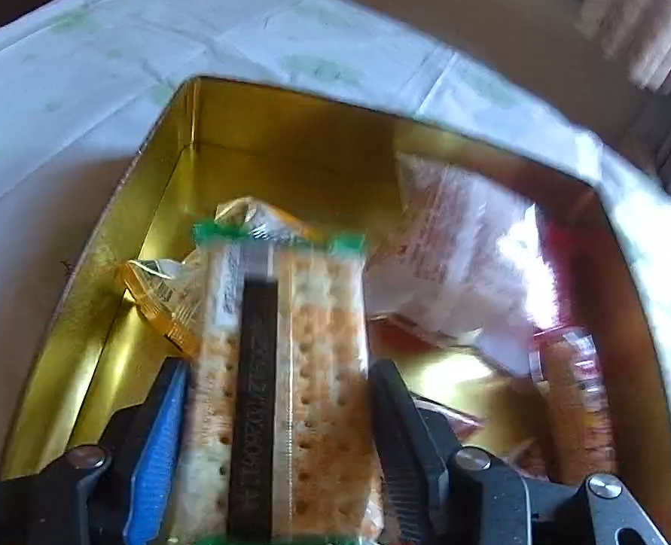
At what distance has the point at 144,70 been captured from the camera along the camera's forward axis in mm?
306

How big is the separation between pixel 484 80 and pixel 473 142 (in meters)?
0.210

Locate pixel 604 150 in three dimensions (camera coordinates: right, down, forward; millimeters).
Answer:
(294, -124, 425)

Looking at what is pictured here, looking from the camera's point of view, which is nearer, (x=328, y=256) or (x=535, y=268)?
(x=328, y=256)

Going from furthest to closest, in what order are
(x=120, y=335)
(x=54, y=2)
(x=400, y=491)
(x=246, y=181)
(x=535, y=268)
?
(x=54, y=2) → (x=246, y=181) → (x=535, y=268) → (x=120, y=335) → (x=400, y=491)

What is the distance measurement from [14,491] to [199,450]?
0.141ft

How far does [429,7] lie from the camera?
1240 mm

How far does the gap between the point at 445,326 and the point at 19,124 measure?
0.289m

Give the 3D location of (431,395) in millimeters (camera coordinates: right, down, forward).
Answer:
(48, 61, 220)

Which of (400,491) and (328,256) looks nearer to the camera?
(400,491)

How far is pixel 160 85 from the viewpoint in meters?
0.299

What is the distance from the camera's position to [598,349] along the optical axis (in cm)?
25.4

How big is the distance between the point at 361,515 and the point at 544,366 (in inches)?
6.35

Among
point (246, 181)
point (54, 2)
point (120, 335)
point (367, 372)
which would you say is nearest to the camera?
point (367, 372)

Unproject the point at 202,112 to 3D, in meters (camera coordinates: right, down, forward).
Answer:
(-0.078, -0.095, 0.255)

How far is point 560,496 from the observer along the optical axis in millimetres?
74

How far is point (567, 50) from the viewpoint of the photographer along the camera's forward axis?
1116 millimetres

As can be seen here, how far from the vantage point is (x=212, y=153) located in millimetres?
271

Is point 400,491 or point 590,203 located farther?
point 590,203

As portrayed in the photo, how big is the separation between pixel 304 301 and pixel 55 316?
0.090 metres

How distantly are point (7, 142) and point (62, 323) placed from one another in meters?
0.175

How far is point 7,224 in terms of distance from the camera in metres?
0.203

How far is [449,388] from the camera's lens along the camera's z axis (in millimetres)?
224
